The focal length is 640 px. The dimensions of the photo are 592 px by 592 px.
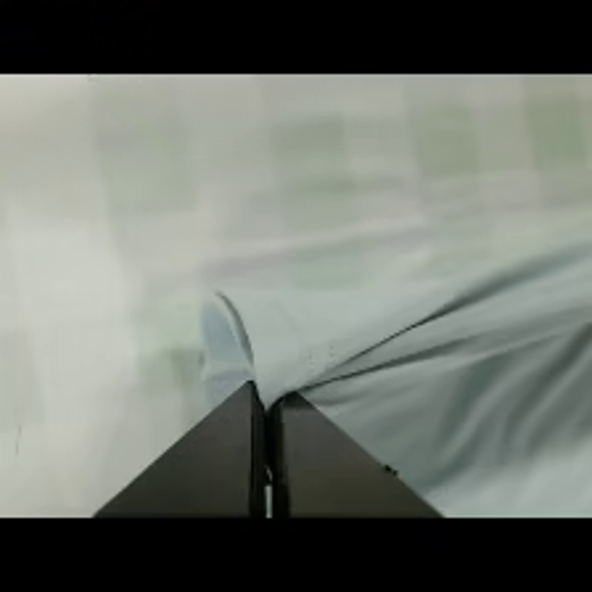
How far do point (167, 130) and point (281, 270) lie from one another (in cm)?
8.0

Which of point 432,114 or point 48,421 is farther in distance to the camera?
point 432,114

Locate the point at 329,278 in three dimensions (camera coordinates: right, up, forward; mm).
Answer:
(25, 13, 299)

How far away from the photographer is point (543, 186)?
1.155ft

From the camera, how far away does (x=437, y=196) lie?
1.070ft

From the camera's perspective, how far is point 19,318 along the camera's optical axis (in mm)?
252

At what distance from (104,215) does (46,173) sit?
2.8 cm

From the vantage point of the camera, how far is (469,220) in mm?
331

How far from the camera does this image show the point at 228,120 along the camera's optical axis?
0.29 m

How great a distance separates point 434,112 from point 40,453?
0.25 meters

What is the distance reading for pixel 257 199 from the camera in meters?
0.29

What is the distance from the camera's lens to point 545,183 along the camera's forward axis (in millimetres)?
353

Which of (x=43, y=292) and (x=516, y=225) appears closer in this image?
(x=43, y=292)

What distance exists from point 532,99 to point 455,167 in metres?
0.07

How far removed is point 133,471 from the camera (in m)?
0.27

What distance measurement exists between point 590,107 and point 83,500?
0.35 meters

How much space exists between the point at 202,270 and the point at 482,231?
0.15 m

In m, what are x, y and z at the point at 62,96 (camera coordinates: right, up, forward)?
(-0.088, 0.087, 0.263)

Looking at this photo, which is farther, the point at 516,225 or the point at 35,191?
the point at 516,225

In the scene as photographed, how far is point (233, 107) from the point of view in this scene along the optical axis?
290mm

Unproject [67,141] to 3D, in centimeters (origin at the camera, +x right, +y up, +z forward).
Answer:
(-8.6, 6.8, 26.2)
